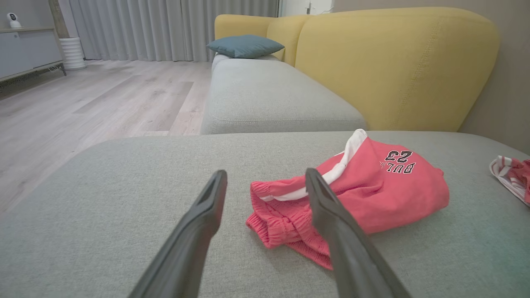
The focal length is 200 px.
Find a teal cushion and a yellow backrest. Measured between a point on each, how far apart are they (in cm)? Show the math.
Teal cushion: pixel (247, 46), depth ≈ 154.5 cm
Yellow backrest: pixel (403, 59), depth ≈ 59.2 cm
Difference across the image ≈ 78.8 cm
Depth difference = 154.5 − 59.2 = 95.3 cm
Straight-line distance = √(difference across the image² + depth difference²) = √(78.8² + 95.3²) = 123.7 cm
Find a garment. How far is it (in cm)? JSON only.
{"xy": [389, 186], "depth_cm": 26.1}
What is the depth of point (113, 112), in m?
1.408
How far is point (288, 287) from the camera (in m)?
0.186
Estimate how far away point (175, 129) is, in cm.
125.9
